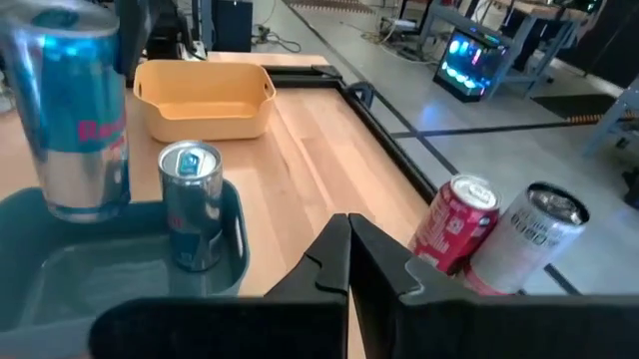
For the blue-topped can at (58, 33) to be kept by the crop, which half of the frame should be trimmed off, right or left?
[A] right [B] left
Answer: [A] right
To bring the camera into contact with one of the silver can at (190, 161) or the blue-topped can at (58, 33), which needs more travel?
[A] the silver can [B] the blue-topped can
Answer: [A] the silver can
Moving a pointer rightward across the image, is the blue-topped can at (58, 33) reached after the silver can at (190, 161)?
[A] yes [B] no
Answer: [B] no
A laser rangefinder at the camera fires one pulse that strikes both the blue-topped can at (58, 33) and the silver can at (190, 161). Does the reflection off the blue-topped can at (58, 33) come back later?
[A] yes [B] no
Answer: [B] no
